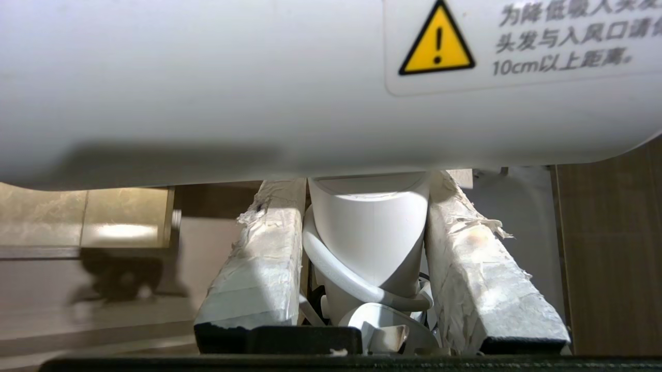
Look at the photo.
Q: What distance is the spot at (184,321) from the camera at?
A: 76.3 cm
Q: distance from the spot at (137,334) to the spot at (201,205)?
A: 31.0 cm
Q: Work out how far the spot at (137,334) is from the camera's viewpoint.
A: 70.5 cm
